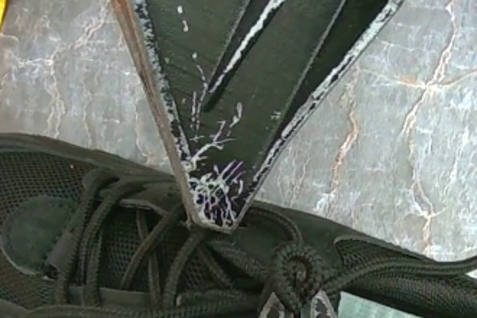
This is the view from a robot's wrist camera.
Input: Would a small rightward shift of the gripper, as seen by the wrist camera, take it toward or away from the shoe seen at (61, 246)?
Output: away from
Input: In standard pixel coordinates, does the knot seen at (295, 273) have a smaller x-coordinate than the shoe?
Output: no
